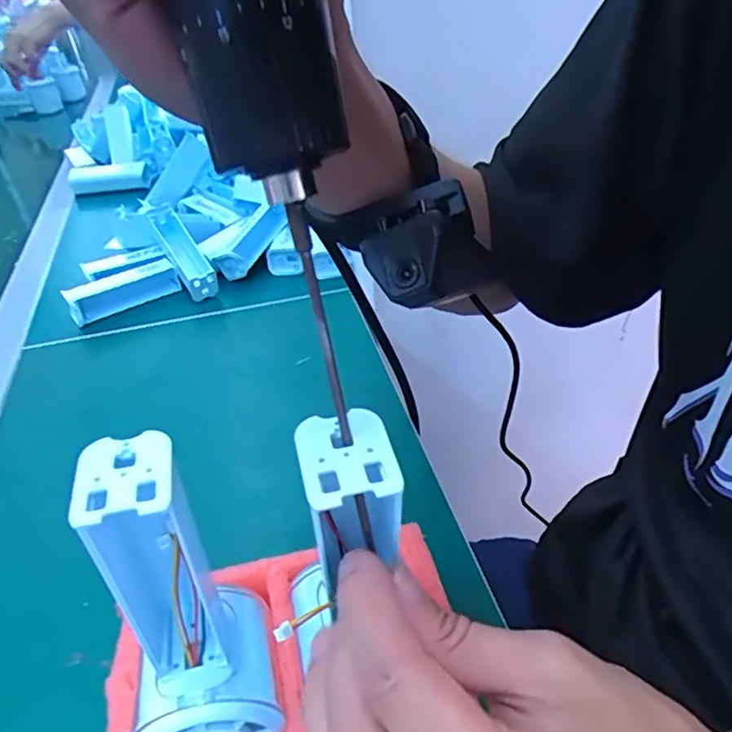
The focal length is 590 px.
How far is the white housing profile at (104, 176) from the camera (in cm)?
82.4
